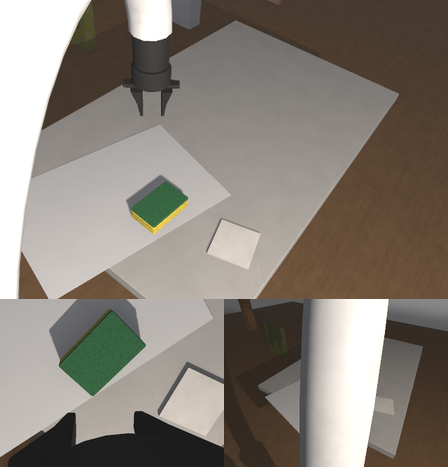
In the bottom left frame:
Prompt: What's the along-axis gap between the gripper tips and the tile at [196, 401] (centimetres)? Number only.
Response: 24.3

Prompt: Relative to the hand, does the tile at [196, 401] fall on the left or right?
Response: right

